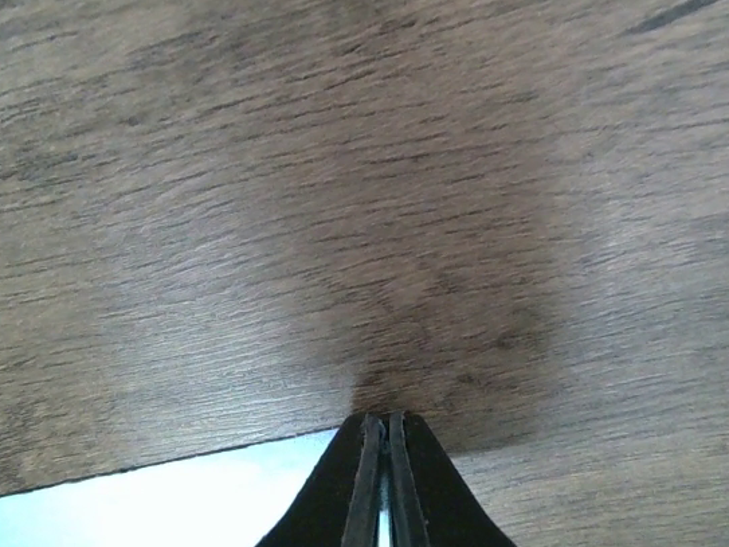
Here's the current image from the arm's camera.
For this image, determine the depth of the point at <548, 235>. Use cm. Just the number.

7.9

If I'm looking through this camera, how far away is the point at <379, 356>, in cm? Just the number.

9.0

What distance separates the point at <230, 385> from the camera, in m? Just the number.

0.095

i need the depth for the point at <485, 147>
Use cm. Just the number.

7.4

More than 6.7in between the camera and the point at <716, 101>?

No.

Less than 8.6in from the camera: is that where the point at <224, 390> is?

Yes.

